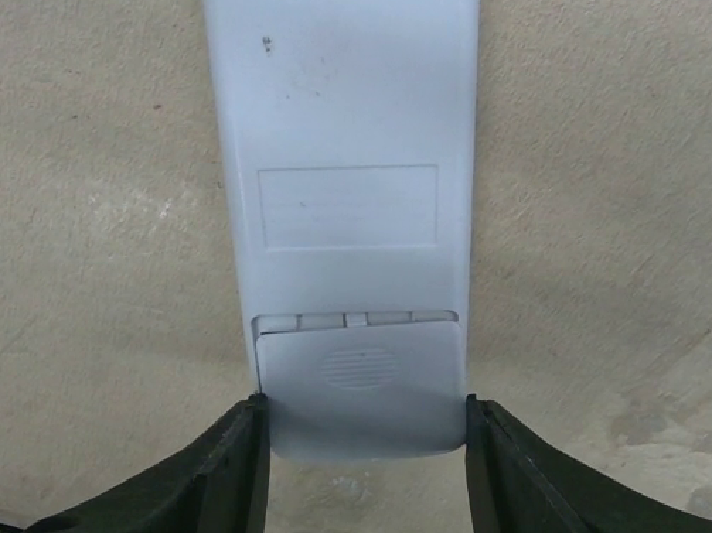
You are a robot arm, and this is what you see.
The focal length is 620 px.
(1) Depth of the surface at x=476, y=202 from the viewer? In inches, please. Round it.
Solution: I'd estimate 6 in.
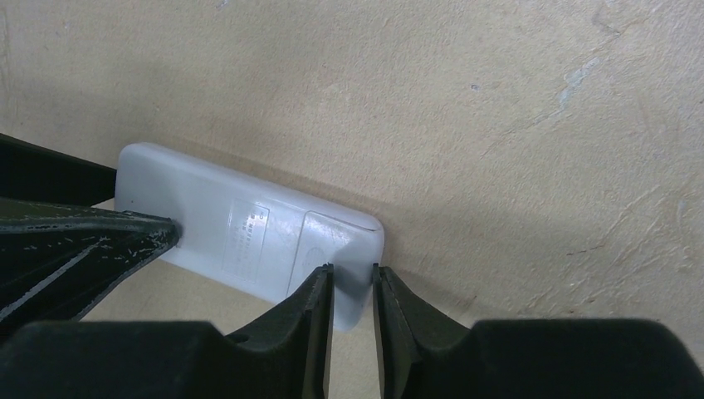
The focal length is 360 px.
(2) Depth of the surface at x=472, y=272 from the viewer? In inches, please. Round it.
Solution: I'd estimate 6 in.
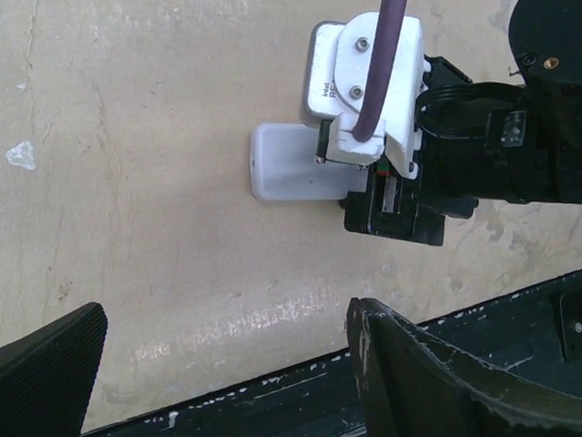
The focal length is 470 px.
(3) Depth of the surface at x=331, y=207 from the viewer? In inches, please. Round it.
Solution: I'd estimate 14 in.
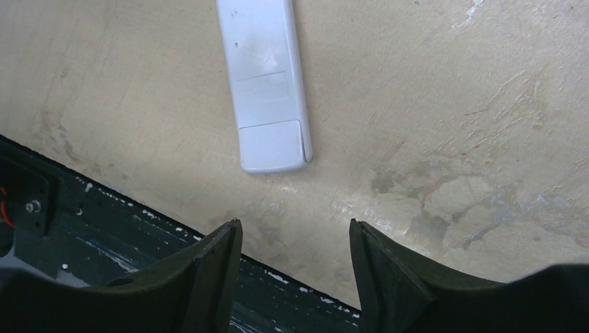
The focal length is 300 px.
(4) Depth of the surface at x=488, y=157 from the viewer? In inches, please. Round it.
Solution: I'd estimate 8 in.
